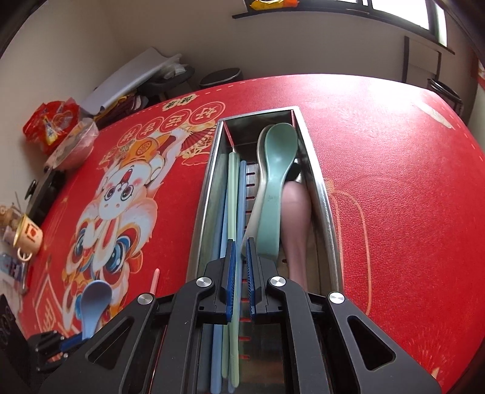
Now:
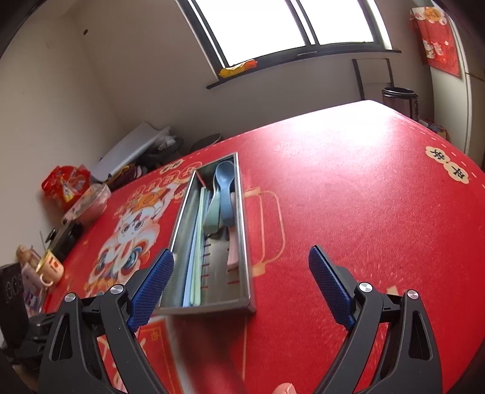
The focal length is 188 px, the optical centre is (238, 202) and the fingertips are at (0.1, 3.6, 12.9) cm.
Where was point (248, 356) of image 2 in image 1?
out of view
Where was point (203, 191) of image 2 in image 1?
[232, 159]
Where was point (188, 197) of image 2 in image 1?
[214, 169]
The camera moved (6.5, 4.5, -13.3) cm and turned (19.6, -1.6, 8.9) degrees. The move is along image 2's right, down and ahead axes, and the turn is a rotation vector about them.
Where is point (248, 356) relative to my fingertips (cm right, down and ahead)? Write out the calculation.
Same point in image 1: out of view, so can't triangulate
Estimated depth ~ 12.0 cm
Right of the camera ~ 0.8 cm
Down from the camera ~ 13.2 cm
Offset = (right, down, depth) - fingertips = (0.8, 13.2, 12.0) - (0.1, 3.6, 12.9) = (0.7, 9.6, -0.9) cm
Would the fingertips close on that exact spot? no
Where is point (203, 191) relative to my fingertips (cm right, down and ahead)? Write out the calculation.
Same point in image 1: (232, 159)
Lens distortion: small
Without the rotation = (232, 159) rotated by (-19.6, 1.6, -8.9) degrees = (236, 225)
Parallax in y = 225 - 191 = 34 px
Pixels from centre = 225 - 202 = 23 px
Depth = (focal length * move down - pixels from centre * move ahead) / parallax = (188 * 4.5 - 23 * (-13.3)) / 34 = (846 - (-305.9)) / 34 = 1151.9 / 34 = 33.9 cm
Right of the camera = (x - centre x) * depth / focal length = (203 - 238) * 33.9 / 188 = -6.3 cm
Down from the camera = (y - centre y) * depth / focal length = (191 - 202) * 33.9 / 188 = -2.0 cm
Offset = (right, down, depth) - fingertips = (-6.3, -2.0, 33.9) - (0.1, 3.6, 12.9) = (-6.4, -5.6, 21.0) cm
Would the fingertips close on that exact spot? no
